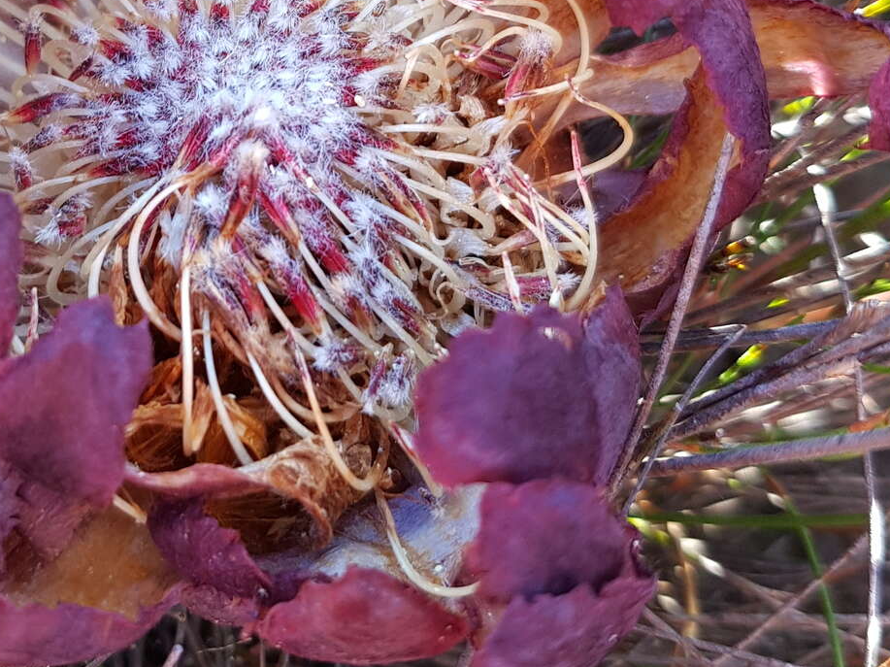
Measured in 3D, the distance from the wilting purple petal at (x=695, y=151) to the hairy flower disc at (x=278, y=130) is 3.2 cm.
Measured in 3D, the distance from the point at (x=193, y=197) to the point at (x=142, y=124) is 0.8 cm.
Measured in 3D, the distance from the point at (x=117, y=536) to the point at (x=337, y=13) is 4.6 cm.
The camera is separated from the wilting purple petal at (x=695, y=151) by 16.1 cm.
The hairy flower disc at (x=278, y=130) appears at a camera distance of 16.7 cm.
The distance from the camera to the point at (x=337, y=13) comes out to 17.4 cm.
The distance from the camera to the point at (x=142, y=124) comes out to 17.0 cm.
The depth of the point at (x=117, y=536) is 15.3 cm.
